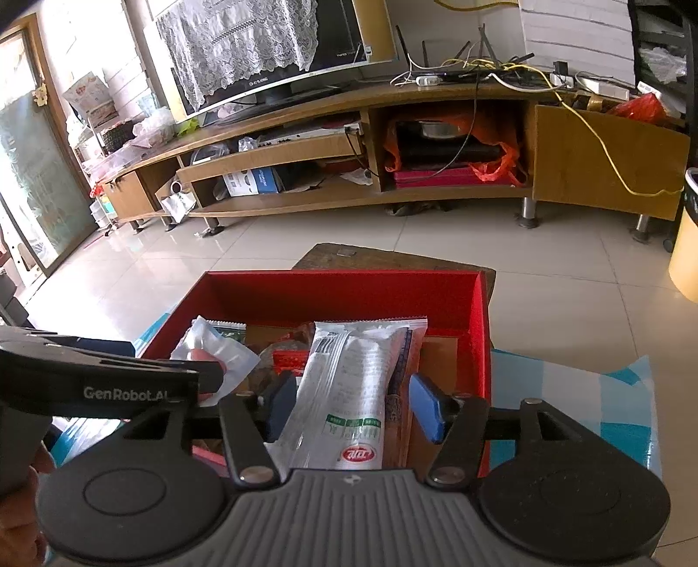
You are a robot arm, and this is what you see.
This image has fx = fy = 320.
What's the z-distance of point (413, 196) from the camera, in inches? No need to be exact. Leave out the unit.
31
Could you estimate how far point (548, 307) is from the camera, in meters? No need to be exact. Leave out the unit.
0.60
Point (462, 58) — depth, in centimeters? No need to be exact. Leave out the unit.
75
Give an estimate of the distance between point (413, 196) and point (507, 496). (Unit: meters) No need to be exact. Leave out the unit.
0.82
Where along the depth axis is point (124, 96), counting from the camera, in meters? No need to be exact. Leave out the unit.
1.18
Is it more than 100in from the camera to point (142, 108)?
Nope
